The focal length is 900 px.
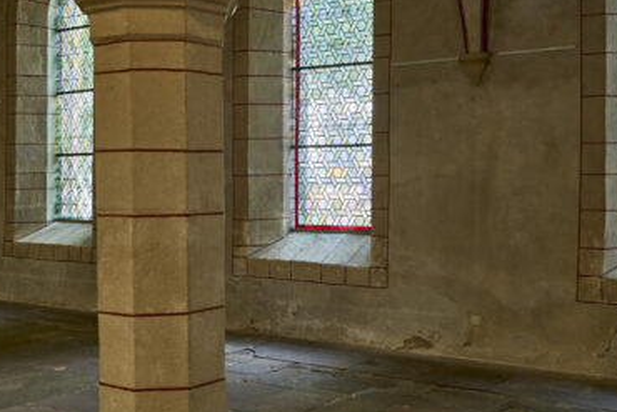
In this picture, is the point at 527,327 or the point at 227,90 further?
the point at 227,90

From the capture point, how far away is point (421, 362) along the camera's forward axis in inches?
235

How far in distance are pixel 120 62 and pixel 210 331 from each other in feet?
3.47

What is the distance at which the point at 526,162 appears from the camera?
5820 millimetres

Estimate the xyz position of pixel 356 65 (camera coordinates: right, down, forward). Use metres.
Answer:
(0.36, -1.08, 6.87)

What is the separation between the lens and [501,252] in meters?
5.93

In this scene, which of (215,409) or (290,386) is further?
(290,386)

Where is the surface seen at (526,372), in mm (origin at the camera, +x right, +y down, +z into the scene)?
(1345, 1028, 5661)

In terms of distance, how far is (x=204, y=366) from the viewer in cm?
340

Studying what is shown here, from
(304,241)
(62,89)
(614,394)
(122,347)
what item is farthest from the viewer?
(62,89)

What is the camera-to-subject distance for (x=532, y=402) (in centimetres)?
493

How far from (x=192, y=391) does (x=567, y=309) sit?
3.10 meters

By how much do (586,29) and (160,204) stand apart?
11.1 feet

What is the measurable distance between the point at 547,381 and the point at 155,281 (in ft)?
9.91

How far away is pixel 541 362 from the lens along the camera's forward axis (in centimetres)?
578

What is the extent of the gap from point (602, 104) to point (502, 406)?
1954 mm

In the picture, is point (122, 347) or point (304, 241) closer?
point (122, 347)

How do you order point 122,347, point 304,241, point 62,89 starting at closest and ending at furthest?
point 122,347, point 304,241, point 62,89

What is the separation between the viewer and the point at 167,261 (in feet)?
10.8

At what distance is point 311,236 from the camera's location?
7133 millimetres

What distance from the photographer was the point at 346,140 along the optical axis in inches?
274

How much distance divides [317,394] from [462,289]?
4.88ft

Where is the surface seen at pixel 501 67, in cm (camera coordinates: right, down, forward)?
(126, -91, 590)
